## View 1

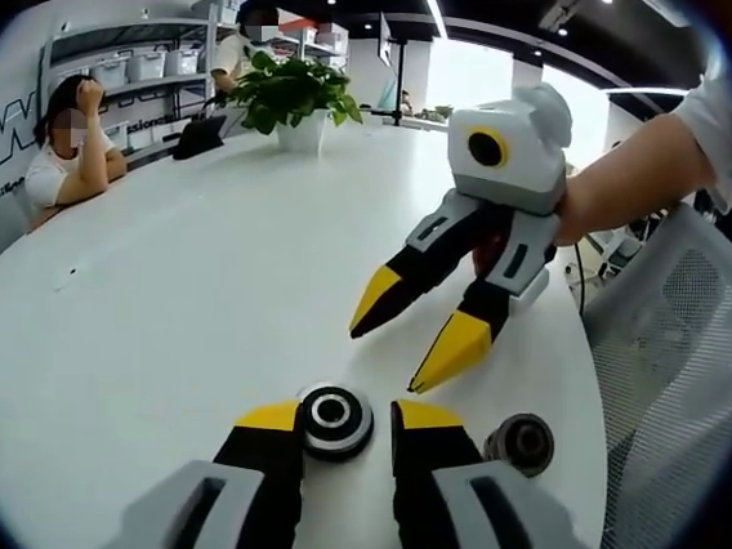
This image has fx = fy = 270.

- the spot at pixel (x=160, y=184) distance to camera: 47.0 cm
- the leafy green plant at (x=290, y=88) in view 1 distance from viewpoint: 53.9 cm
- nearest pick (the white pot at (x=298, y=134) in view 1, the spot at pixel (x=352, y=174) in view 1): the spot at pixel (x=352, y=174) in view 1
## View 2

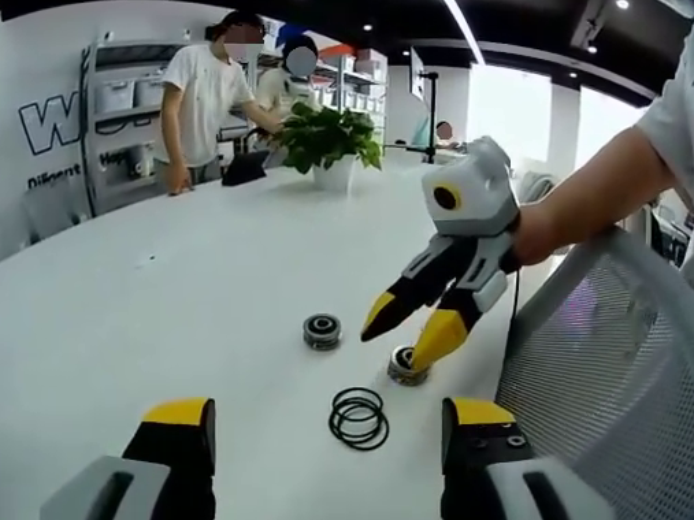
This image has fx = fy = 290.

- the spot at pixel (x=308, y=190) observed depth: 94.3 cm
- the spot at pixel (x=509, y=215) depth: 22.0 cm
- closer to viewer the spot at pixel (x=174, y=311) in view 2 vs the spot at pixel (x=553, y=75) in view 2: the spot at pixel (x=174, y=311) in view 2
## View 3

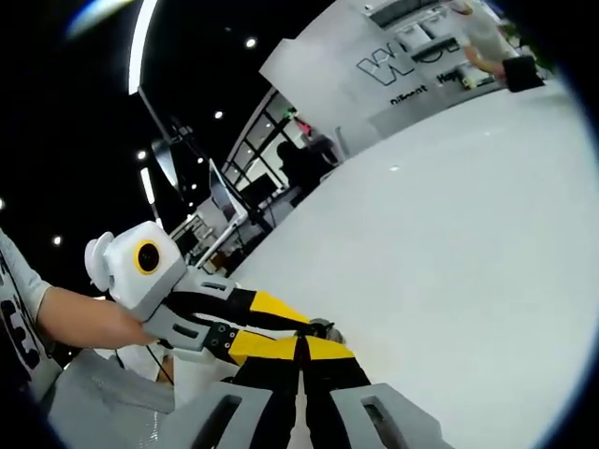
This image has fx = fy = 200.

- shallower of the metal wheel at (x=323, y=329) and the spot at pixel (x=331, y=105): the metal wheel at (x=323, y=329)
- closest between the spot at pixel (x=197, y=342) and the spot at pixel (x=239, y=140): the spot at pixel (x=197, y=342)
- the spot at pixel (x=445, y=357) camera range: 7.1 cm
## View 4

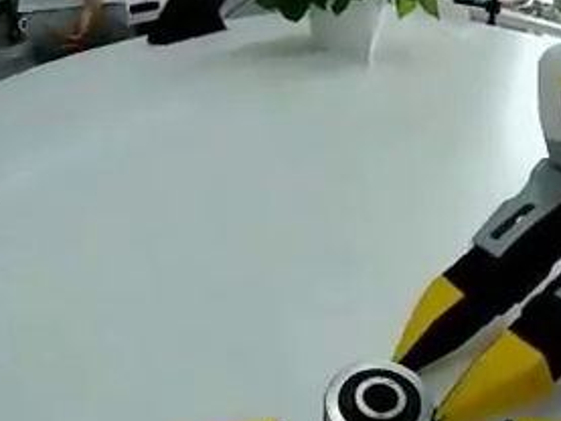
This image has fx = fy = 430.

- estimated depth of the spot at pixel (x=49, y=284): 23.8 cm
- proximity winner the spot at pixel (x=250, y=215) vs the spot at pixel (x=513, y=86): the spot at pixel (x=250, y=215)
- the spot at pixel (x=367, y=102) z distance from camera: 49.9 cm
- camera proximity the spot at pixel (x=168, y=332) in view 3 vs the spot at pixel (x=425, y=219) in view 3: the spot at pixel (x=168, y=332) in view 3
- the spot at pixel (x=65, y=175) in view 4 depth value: 36.2 cm
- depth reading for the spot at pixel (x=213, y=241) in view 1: 27.9 cm
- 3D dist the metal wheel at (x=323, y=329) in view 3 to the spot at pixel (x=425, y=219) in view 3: 15.2 cm
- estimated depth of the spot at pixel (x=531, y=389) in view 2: 23.4 cm
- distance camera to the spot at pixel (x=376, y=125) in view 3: 190.0 cm
